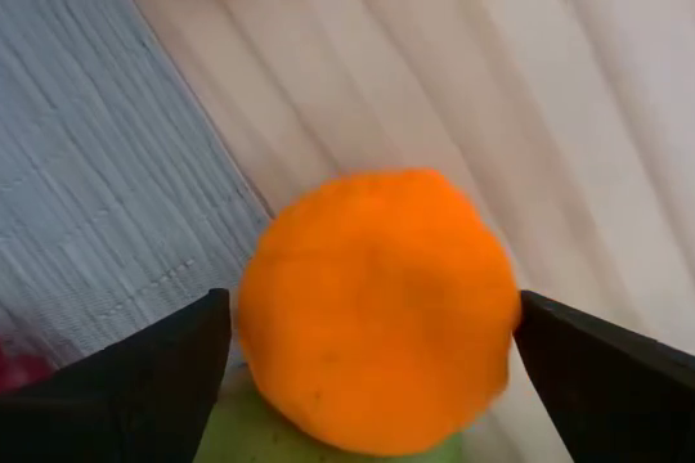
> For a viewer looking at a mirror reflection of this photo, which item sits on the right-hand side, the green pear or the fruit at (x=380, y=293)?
the green pear
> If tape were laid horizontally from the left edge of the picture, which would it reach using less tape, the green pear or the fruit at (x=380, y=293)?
the green pear
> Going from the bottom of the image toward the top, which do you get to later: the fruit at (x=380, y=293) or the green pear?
the fruit
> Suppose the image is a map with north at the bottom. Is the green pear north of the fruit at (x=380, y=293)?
yes
